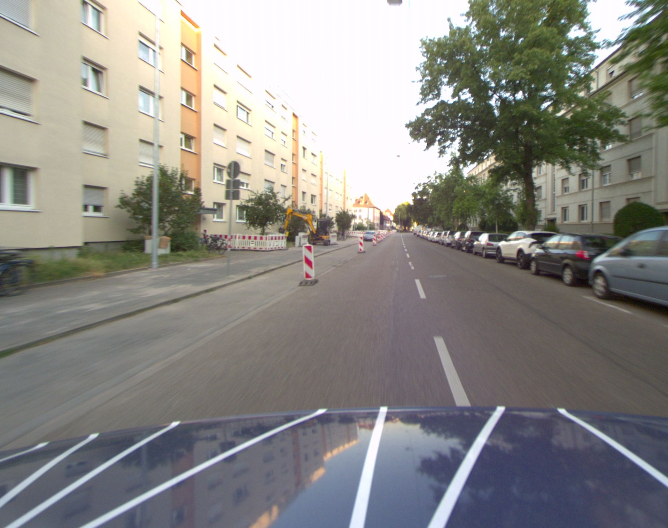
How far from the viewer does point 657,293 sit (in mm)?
5038

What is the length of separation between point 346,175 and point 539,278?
69.9 meters

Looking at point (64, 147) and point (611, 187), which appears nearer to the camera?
point (64, 147)

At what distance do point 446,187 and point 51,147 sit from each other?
40866mm

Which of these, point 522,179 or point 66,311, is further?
point 522,179

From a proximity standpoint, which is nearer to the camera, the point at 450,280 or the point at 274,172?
the point at 450,280

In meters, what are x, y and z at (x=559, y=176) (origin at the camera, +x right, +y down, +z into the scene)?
(24.77, -9.53, 34.13)

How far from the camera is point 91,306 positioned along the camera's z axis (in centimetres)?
826

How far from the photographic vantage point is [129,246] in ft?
59.4

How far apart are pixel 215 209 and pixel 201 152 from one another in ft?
13.6

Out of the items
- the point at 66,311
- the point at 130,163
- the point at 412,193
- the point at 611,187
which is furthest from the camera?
the point at 412,193

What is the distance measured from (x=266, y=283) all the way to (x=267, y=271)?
212 centimetres

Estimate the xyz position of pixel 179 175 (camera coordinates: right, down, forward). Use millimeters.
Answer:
(-7659, -4599, 18692)

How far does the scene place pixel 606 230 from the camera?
26024mm

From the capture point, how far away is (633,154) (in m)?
22.2

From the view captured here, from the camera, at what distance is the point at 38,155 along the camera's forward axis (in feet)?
39.9

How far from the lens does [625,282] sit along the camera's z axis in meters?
5.93

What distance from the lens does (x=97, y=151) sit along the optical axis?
17169mm

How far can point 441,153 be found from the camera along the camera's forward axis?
21396 mm

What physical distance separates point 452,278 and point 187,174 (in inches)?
722

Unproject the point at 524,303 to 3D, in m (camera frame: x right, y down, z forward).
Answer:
(4.27, 0.88, 7.28)

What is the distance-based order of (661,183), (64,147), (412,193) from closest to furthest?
(64,147) → (661,183) → (412,193)

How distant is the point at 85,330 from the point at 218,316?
2.04 meters
